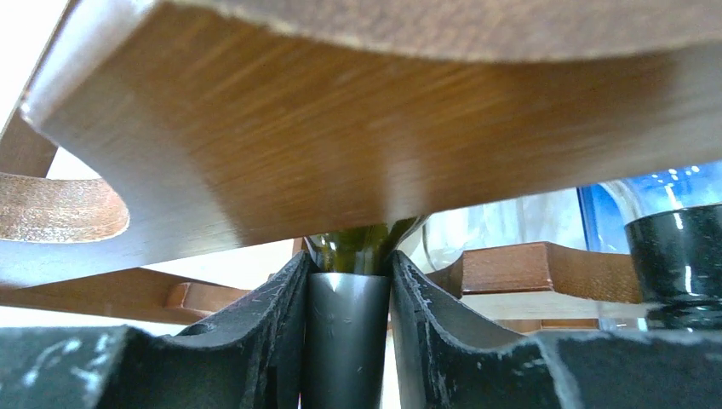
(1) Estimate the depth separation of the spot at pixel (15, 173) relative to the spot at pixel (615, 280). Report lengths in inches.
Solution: ~2.6 inches
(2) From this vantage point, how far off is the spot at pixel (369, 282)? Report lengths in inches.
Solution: ~4.5 inches
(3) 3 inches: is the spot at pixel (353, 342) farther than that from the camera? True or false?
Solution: true
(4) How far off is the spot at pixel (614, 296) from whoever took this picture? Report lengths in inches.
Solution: ~4.4 inches
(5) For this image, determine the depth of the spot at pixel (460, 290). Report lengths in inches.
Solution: ~4.9 inches
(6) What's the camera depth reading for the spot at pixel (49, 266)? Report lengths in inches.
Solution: ~3.9 inches
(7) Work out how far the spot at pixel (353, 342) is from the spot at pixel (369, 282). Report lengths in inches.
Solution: ~0.7 inches
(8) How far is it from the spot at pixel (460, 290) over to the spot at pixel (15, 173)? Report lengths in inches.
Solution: ~8.4 inches
